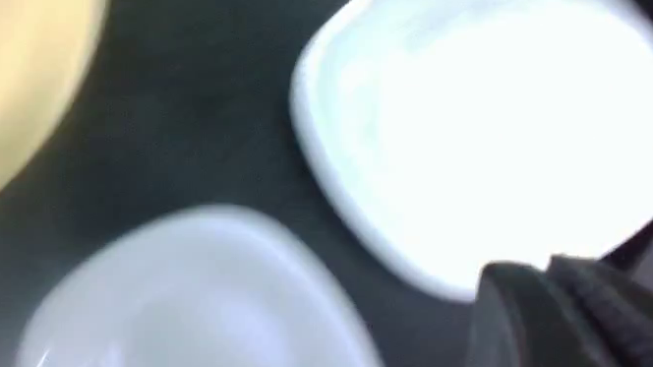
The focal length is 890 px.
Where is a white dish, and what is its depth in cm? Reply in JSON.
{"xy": [495, 106], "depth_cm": 34.2}
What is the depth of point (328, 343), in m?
0.344
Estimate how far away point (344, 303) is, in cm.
34.5
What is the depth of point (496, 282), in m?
0.115
